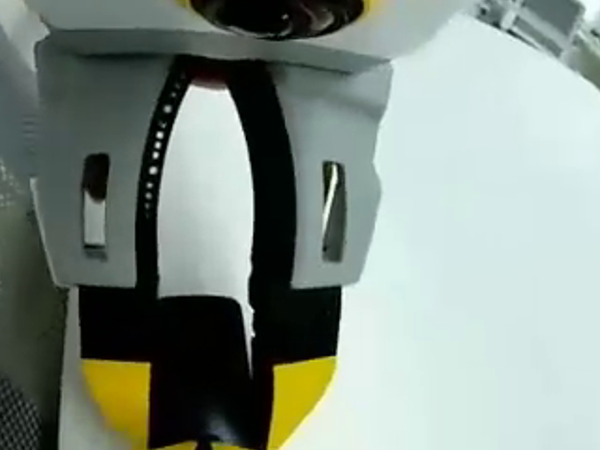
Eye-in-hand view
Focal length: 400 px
the spot at pixel x=147, y=158 z-depth:
10 centimeters
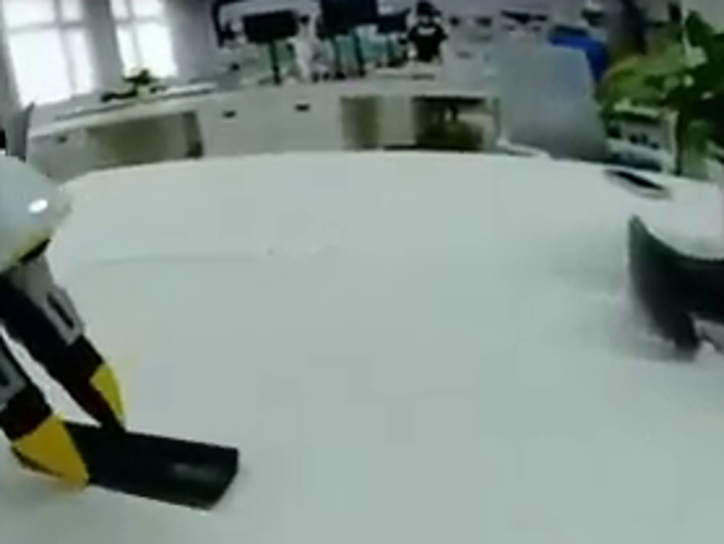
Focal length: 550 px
the spot at pixel x=277, y=45 z-depth:
453 centimeters
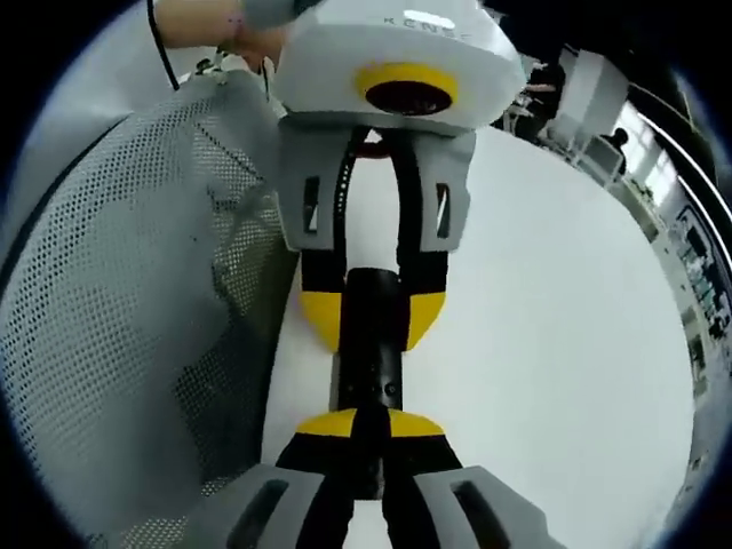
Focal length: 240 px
the spot at pixel x=495, y=414 z-depth:
14 centimeters
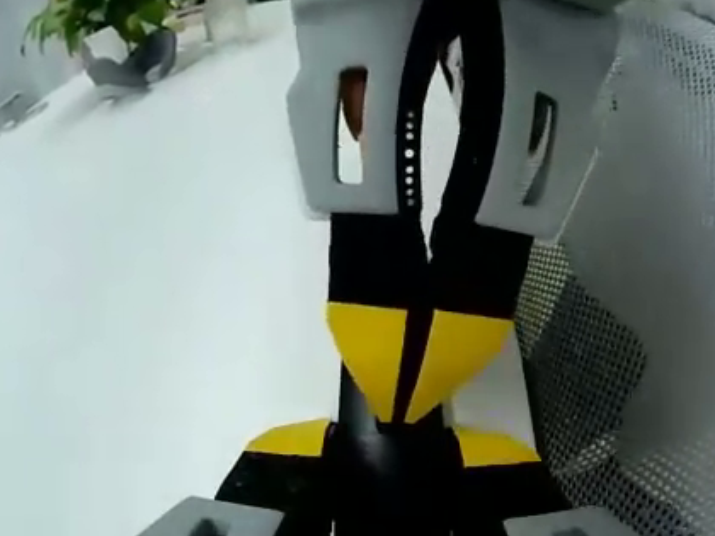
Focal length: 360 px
the spot at pixel x=516, y=387 z-depth:
14 centimeters
